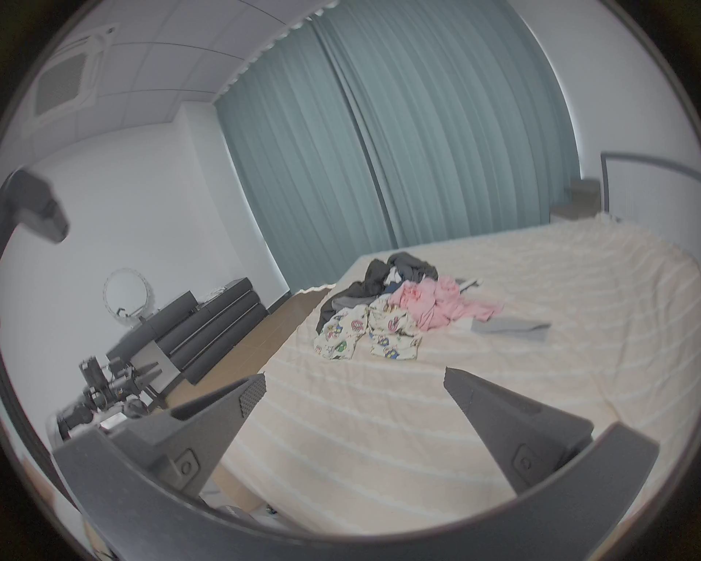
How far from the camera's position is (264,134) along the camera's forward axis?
1.586 metres

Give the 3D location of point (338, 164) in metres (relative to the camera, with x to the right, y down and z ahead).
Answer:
(-0.099, -1.012, 1.498)

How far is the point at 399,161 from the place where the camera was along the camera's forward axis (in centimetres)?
130.4

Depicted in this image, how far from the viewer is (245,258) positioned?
2032 mm

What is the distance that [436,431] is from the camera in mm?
299

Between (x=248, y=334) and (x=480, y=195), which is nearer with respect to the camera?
(x=480, y=195)

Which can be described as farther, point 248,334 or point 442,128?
point 248,334

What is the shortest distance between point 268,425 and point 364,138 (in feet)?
5.881

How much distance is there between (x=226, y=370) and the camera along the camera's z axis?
57.28 inches

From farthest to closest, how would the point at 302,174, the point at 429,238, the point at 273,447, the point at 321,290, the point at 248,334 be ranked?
the point at 321,290
the point at 248,334
the point at 302,174
the point at 429,238
the point at 273,447

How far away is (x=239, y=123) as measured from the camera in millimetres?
1596

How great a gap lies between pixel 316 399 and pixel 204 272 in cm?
220.3

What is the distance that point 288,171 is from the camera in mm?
1725

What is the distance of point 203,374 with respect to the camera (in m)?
1.428

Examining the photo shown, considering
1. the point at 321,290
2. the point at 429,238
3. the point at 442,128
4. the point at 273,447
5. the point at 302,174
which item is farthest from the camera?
the point at 321,290

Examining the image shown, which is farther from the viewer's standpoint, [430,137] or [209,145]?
[209,145]

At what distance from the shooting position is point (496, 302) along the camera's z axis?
539 millimetres

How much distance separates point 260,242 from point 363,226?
1366 millimetres

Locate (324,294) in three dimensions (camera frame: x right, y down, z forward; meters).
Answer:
(-0.314, 0.170, 2.248)

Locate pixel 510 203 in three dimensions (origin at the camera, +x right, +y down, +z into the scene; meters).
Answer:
(1.218, -0.583, 1.110)

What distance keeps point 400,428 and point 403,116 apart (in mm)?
1753

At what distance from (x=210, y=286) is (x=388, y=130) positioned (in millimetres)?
2429

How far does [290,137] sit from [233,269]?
162.0 cm
